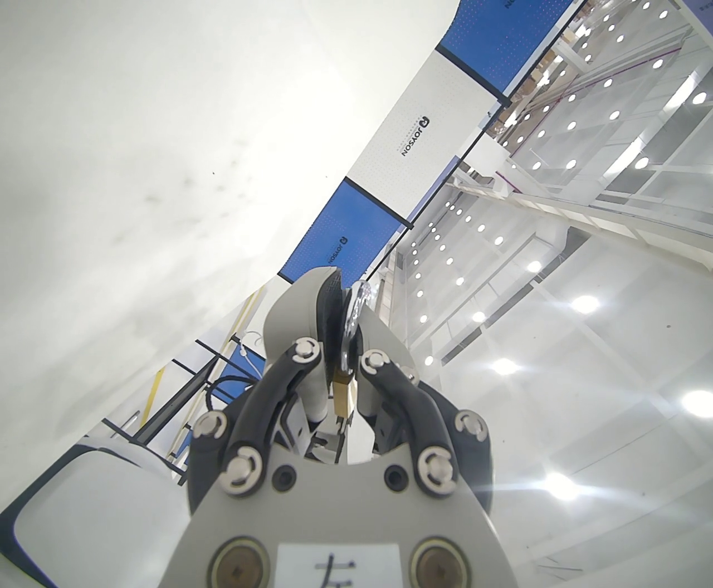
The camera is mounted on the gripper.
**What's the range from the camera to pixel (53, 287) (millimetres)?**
102 millimeters.

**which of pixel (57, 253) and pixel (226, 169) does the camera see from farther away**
Pixel (226, 169).

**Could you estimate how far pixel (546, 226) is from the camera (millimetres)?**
8000 millimeters.

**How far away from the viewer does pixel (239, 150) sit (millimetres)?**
155 millimeters.

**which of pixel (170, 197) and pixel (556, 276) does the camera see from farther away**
Pixel (556, 276).

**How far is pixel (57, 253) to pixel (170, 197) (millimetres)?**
54 millimeters.

